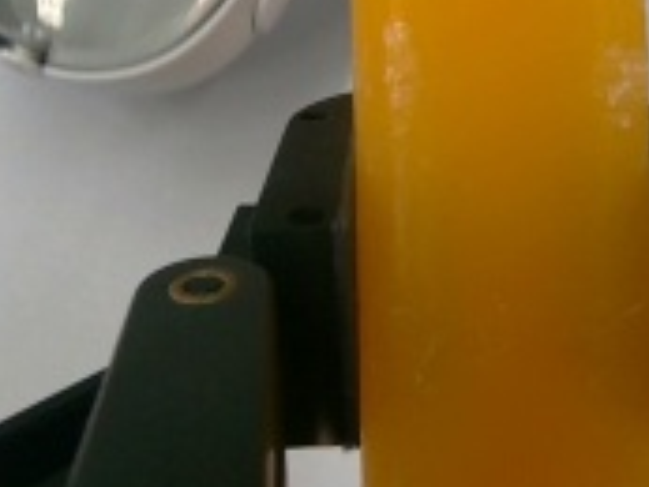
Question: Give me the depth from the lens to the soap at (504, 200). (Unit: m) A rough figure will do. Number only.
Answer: 0.09

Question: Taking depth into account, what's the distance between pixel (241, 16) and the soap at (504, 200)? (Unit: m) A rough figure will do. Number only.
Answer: 0.11

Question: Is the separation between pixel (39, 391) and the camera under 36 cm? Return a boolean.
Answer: True

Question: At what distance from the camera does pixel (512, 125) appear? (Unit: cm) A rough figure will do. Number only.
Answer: 9

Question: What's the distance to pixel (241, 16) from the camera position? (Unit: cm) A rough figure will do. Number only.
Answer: 18

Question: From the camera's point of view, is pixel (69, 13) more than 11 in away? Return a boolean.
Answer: False

